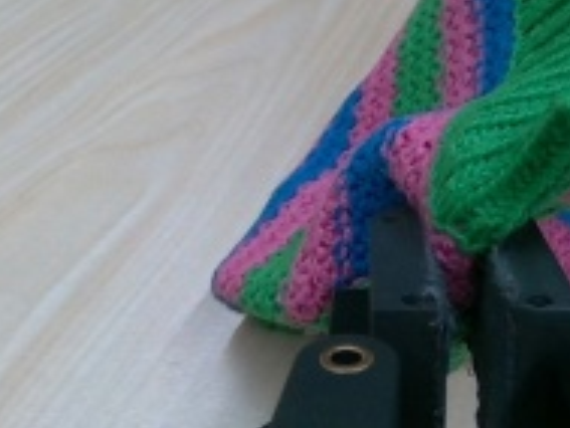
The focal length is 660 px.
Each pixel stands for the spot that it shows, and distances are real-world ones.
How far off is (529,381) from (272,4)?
21.8cm

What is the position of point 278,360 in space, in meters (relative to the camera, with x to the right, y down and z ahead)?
(-0.001, 0.036, 0.162)

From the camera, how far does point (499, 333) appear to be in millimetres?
79

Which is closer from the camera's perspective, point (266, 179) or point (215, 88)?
point (266, 179)

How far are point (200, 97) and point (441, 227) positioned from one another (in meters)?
0.150

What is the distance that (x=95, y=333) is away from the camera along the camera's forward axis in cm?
16.9

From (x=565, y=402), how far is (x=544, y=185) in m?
0.027

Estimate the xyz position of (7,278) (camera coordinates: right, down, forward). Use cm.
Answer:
(-7.0, 1.7, 18.1)

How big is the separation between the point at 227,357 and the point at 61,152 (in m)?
0.090

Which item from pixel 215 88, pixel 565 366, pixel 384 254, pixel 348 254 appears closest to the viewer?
pixel 565 366

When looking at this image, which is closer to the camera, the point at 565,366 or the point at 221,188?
the point at 565,366

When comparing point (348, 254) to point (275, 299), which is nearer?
point (348, 254)

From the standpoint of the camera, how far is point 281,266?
0.459ft

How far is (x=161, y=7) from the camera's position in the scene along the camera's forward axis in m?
0.262

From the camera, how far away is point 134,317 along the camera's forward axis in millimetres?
171

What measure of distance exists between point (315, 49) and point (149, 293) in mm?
115

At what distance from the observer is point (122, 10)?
261mm

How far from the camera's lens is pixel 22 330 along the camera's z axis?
17.1 centimetres

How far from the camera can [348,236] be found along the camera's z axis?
0.116 metres

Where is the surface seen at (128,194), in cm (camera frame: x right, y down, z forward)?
(-4.4, -0.6, 19.9)

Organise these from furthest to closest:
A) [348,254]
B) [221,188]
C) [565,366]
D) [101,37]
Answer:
1. [101,37]
2. [221,188]
3. [348,254]
4. [565,366]

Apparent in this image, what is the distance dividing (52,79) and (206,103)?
5.3 cm

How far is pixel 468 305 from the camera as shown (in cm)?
9.4
